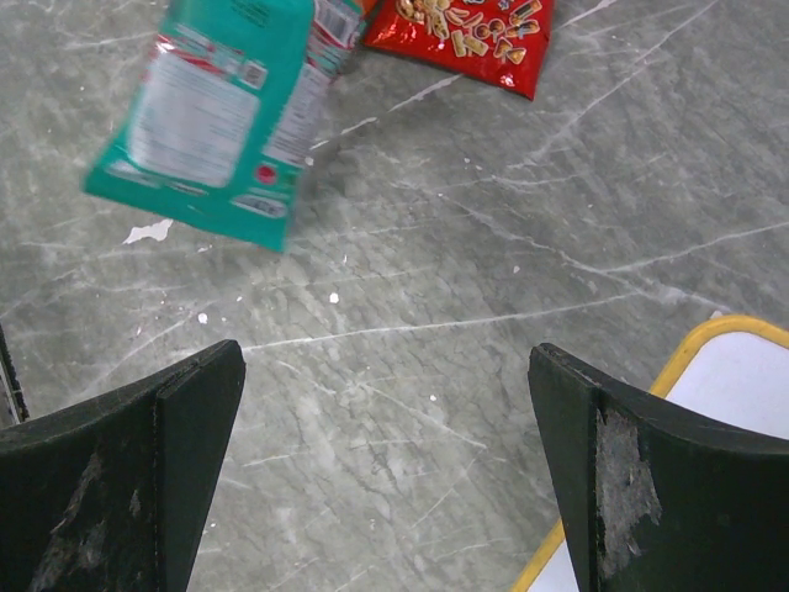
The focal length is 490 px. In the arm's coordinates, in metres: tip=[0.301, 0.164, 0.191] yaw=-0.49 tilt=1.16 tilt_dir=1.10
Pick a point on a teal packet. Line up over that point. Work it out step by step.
Teal packet: pixel (210, 148)
Going straight down, the gripper lands at: (409, 392)
Error right in the image ≈ -0.112 m
Error up in the image ≈ 0.129 m
Image right, in the arm's axes = (cos(yaw), sin(yaw)) = (cos(-0.49), sin(-0.49)) = (0.882, -0.471)
Image up, in the arm's axes = (-sin(yaw), cos(yaw)) = (0.471, 0.882)
Move = error right · image right + error up · image up = -0.112 · (0.882, -0.471) + 0.129 · (0.471, 0.882) = (-0.038, 0.167) m
Target = tip + move = (0.301, 0.164) + (-0.038, 0.167) = (0.263, 0.331) m
Length of the move = √((-0.038)² + 0.167²) = 0.171 m
Lined up already (within 0.02 m)? 0.171 ≥ 0.02, so no
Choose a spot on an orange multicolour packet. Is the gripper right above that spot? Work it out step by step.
Orange multicolour packet: pixel (491, 42)
Going straight down, the gripper lands at: (409, 392)
Error right in the image ≈ 0.063 m
Error up in the image ≈ 0.262 m
Image right, in the arm's axes = (cos(yaw), sin(yaw)) = (cos(-0.49), sin(-0.49)) = (0.882, -0.471)
Image up, in the arm's axes = (-sin(yaw), cos(yaw)) = (0.471, 0.882)
Move = error right · image right + error up · image up = 0.063 · (0.882, -0.471) + 0.262 · (0.471, 0.882) = (0.179, 0.201) m
Target = tip + move = (0.301, 0.164) + (0.179, 0.201) = (0.480, 0.365) m
Length of the move = √(0.179² + 0.201²) = 0.269 m
Lined up (within 0.02 m)? 0.269 ≥ 0.02, so no
